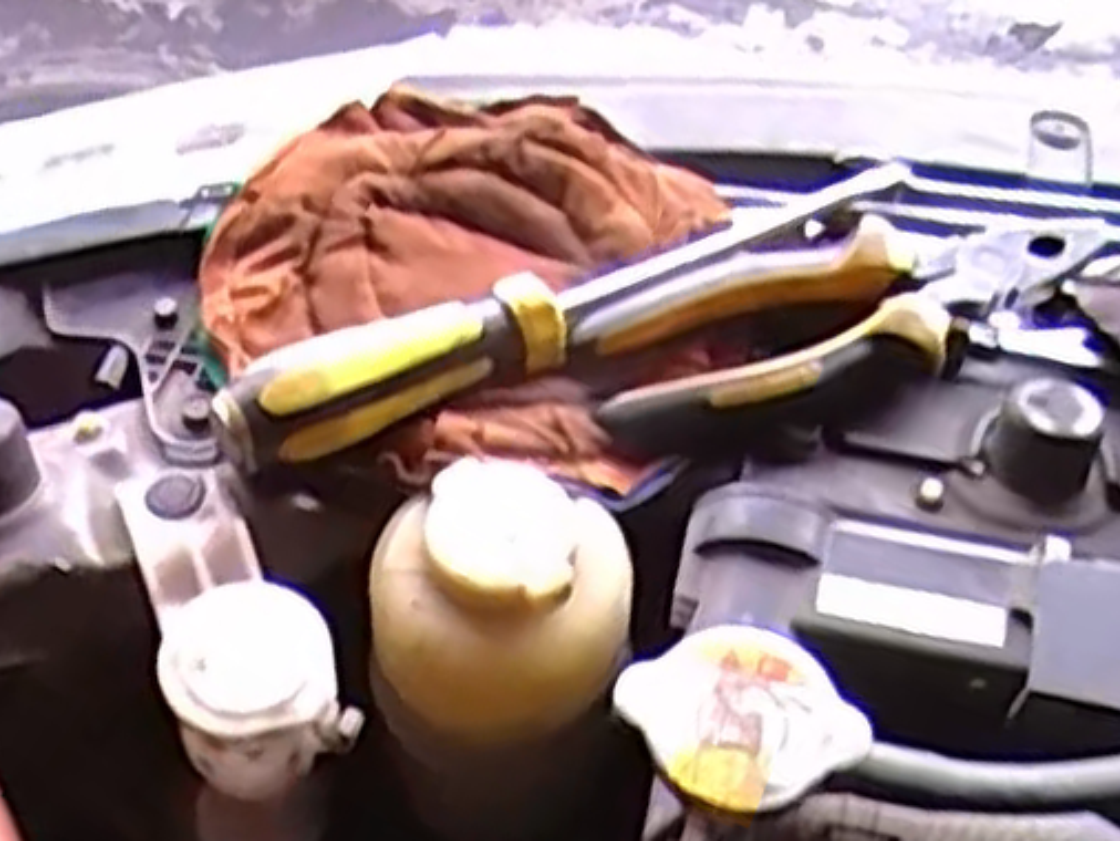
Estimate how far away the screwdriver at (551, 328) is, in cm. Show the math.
Edge pixels: (215, 428), (892, 227)
Actual size across the line of sight ≈ 21.7 cm
Size in the image = √((892 - 215)² + (428 - 227)²) = 706 px
Focal length ≈ 1520 px
Distance = focal length · actual size / size in the image = 1520 · 21.7 / 706 = 46.7 cm
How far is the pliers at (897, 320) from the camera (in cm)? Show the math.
Edge pixels: (596, 353), (1106, 241)
Actual size across the line of sight ≈ 16.3 cm
Size in the image = √((1106 - 596)² + (353 - 241)²) = 522 px
Distance = focal length · actual size / size in the image = 1520 · 16.3 / 522 = 47.5 cm
